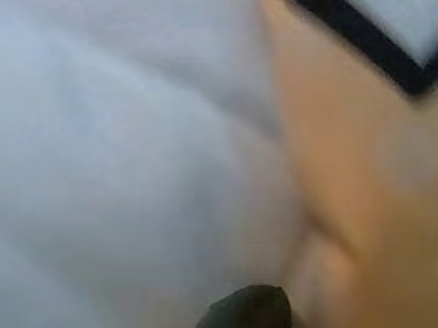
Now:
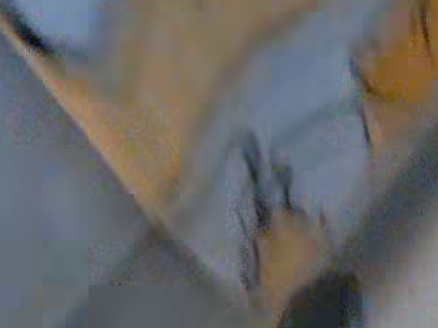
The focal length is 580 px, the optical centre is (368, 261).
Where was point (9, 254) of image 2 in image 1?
out of view
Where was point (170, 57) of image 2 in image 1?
out of view
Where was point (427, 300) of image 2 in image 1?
out of view
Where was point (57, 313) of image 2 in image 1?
out of view
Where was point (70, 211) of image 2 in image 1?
out of view
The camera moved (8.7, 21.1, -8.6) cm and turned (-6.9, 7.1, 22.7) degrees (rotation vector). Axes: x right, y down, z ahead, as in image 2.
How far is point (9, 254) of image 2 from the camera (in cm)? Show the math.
In image 1: out of view, so can't triangulate
Estimated depth ≈ 26.1 cm
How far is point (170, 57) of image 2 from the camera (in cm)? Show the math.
In image 1: out of view, so can't triangulate
Estimated depth ≈ 27.7 cm
